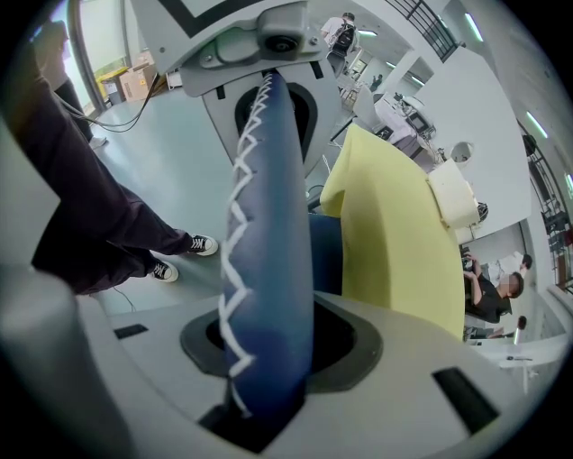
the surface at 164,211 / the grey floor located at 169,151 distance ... 648 mm
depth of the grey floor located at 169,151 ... 930 mm
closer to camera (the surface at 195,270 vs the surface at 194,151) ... The surface at 195,270
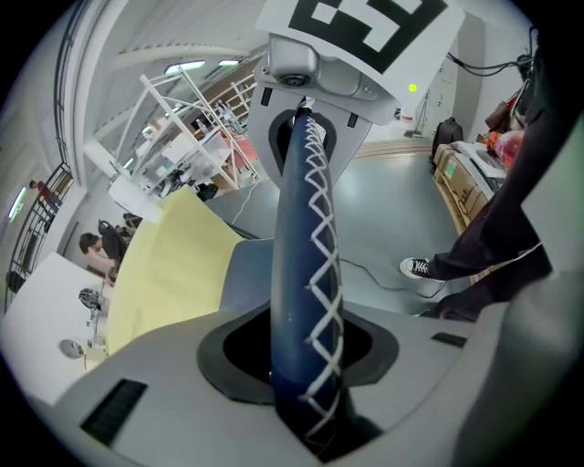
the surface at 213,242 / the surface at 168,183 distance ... 2309 mm
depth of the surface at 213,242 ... 545 mm
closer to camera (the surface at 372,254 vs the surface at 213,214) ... The surface at 213,214
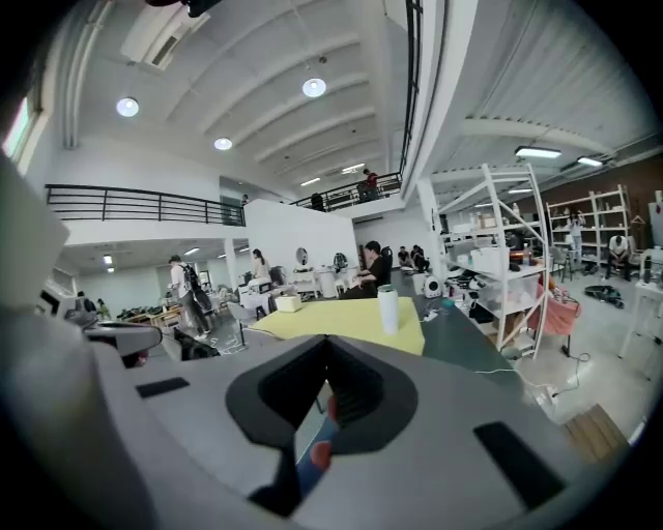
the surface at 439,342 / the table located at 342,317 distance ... 1336 mm
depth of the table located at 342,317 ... 1036 mm
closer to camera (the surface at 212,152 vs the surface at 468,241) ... The surface at 468,241
